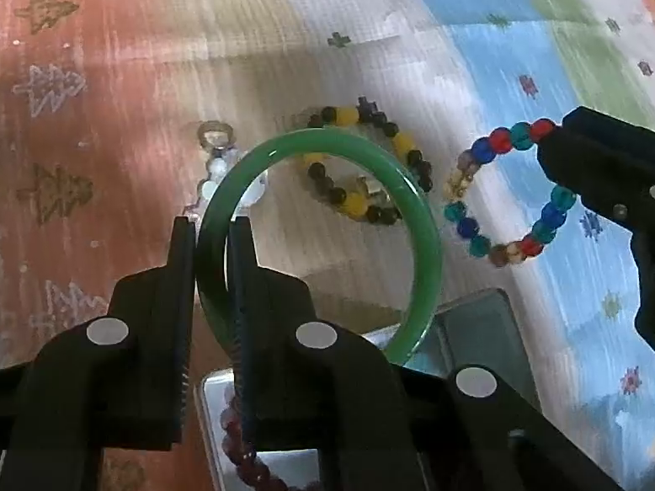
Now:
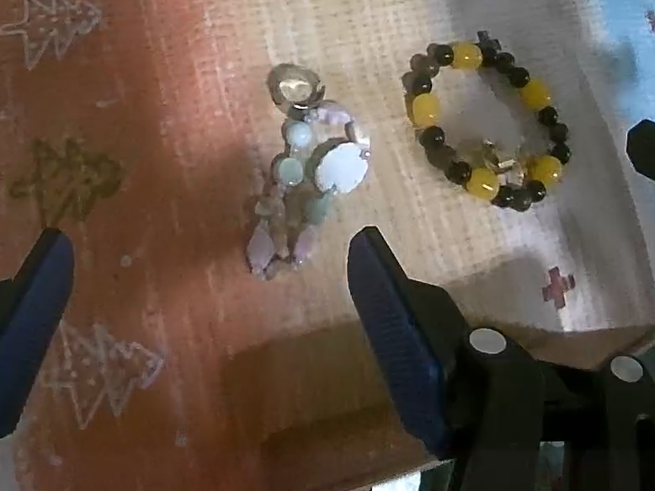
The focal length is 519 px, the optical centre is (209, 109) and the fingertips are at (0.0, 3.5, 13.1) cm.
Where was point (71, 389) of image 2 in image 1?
[51, 327]
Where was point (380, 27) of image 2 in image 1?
[282, 96]
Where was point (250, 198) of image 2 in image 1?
[181, 208]
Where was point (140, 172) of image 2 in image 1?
[105, 189]
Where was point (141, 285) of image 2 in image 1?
[103, 260]
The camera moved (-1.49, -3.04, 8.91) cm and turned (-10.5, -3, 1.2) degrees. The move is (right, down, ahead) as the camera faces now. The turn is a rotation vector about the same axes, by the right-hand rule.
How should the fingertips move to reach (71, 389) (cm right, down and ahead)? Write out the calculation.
In image 1: (51, 327)
Lens distortion: noticeable, but triangulation still works here
With the camera's turn undone = (51, 327) rotated by (10.5, 3, -1.2) degrees = (92, 223)
Parallax in y = 223 − 389 = -166 px
Pixels from centre = 223 − 109 = 114 px
Depth = (focal length × move down − pixels from centre × move ahead) / parallax = (519 × (-3.04) − 114 × 8.91) / (-166) = (-1577.76 − 1015.74) / (-166) = -2593.5 / (-166) = 15.6 cm
Right of the camera ≈ -4.8 cm
Down from the camera ≈ 9.6 cm
From the fingertips = (right, down, depth) − fingertips = (-4.8, 9.6, 15.6) − (0.0, 3.5, 13.1) = (-4.8, 6.1, 2.5) cm
Between the fingers? no
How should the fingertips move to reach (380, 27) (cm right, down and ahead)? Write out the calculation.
In image 1: (282, 96)
Lens distortion: too large to triangulate
Depth by eye ≈ 21.5 cm
Right of the camera ≈ 7.5 cm
Down from the camera ≈ -3.6 cm
From the fingertips = (right, down, depth) − fingertips = (7.5, -3.6, 21.5) − (0.0, 3.5, 13.1) = (7.5, -7.1, 8.4) cm
Between the fingers? no
